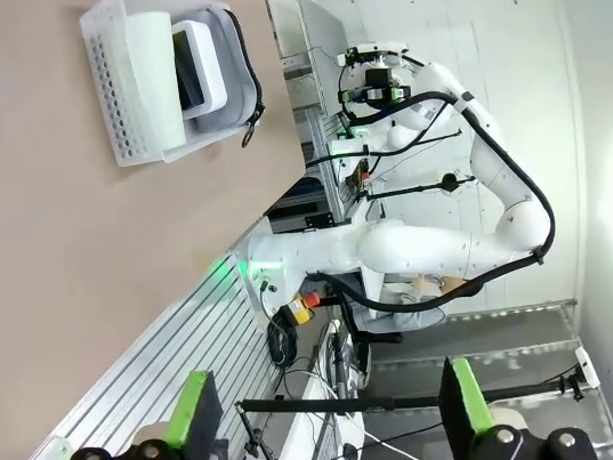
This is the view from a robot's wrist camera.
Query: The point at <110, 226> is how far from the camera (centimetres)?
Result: About 42.4 centimetres.
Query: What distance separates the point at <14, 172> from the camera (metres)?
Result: Roughly 0.307 metres.
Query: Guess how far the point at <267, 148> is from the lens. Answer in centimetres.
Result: The depth is 89.3 centimetres.
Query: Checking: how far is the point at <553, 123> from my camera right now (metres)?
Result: That's 3.267 metres.
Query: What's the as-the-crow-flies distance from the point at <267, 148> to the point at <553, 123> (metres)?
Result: Looks like 3.444 metres.
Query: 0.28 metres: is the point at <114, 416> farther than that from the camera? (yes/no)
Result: yes
